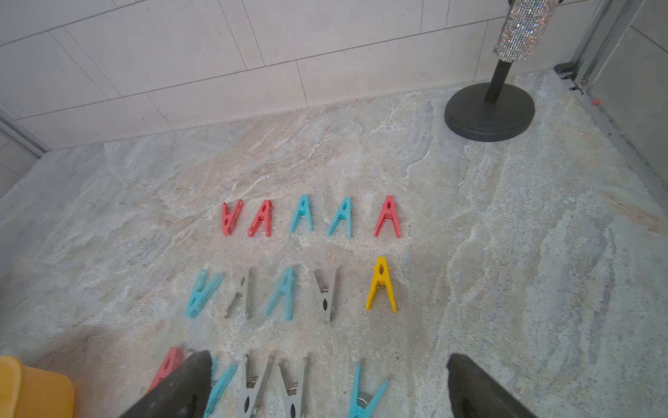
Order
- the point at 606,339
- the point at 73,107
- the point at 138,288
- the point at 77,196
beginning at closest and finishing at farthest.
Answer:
1. the point at 606,339
2. the point at 138,288
3. the point at 77,196
4. the point at 73,107

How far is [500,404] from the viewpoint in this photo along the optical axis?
0.218 ft

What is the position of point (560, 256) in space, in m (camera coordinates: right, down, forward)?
(0.222, 0.044, 0.245)

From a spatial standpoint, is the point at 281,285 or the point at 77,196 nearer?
the point at 281,285

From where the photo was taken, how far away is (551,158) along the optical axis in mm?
314

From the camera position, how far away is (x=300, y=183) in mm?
377

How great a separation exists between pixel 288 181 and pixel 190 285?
188mm

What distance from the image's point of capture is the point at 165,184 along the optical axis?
0.45 meters

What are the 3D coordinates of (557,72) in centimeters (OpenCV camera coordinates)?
(35.7, -20.2, 41.4)

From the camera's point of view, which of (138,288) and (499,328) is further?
(138,288)

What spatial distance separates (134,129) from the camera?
577 millimetres

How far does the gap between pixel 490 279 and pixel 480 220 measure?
6.6 cm

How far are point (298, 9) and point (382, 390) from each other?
0.49 m

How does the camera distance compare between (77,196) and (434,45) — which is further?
(77,196)

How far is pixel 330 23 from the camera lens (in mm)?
414

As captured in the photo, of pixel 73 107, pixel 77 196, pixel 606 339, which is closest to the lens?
pixel 606 339

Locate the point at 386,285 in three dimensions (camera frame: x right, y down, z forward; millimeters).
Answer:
(54, 75, 257)

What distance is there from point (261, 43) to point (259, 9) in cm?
4.6

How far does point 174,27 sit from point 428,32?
0.43 meters

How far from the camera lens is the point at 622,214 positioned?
0.26 m

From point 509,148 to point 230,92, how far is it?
495 millimetres

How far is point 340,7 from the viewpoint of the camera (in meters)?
0.40

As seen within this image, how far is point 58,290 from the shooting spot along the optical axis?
360 mm
